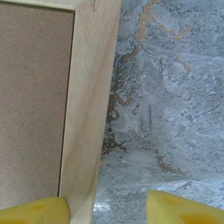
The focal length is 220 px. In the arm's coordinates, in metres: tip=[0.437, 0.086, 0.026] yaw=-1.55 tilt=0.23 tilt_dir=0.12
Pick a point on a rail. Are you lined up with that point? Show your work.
Rail: at (89, 87)
Spot straight below the gripper: (103, 187)
Gap right in the image ≈ -0.005 m
Gap up in the image ≈ 0.049 m
Image right, in the arm's axes = (cos(yaw), sin(yaw)) = (cos(-1.55), sin(-1.55)) = (0.021, -1.000)
Image up, in the arm's axes = (-sin(yaw), cos(yaw)) = (1.000, 0.021)
Move = gap right × image right + gap up × image up = -0.005 × (0.021, -1.000) + 0.049 × (1.000, 0.021) = (0.049, 0.006) m
Goal = tip + move = (0.437, 0.086) + (0.049, 0.006) = (0.486, 0.092) m
Length of the move = √(0.049² + 0.006²) = 0.049 m
Lined up (within 0.02 m)? 0.049 ≥ 0.02, so no
